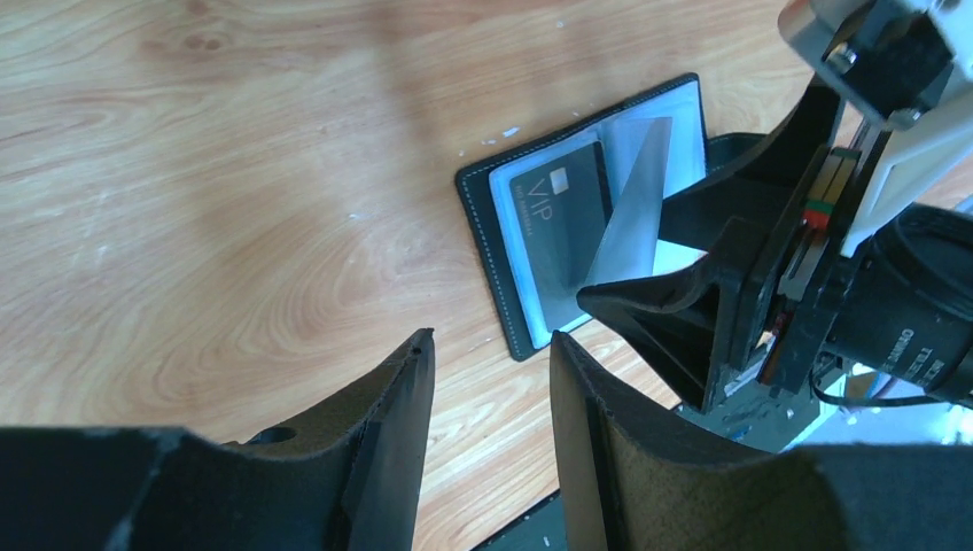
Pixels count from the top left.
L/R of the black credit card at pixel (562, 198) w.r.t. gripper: Right
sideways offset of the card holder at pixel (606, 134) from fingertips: Right: 56 millimetres
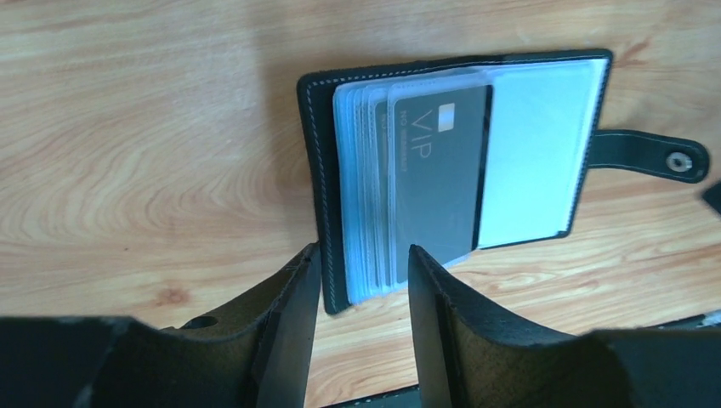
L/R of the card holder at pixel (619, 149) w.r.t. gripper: Right
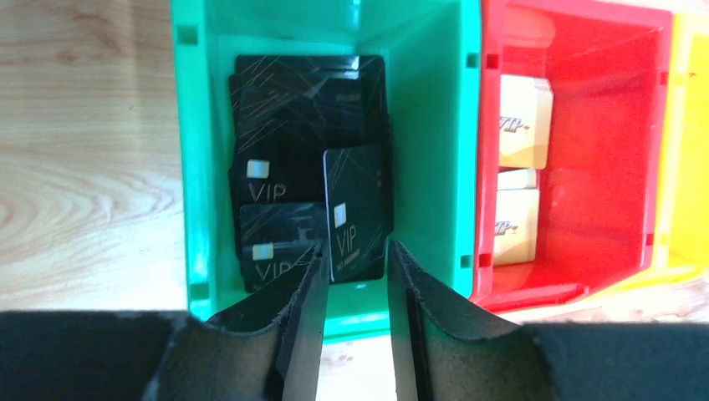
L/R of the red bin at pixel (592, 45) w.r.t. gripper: Right
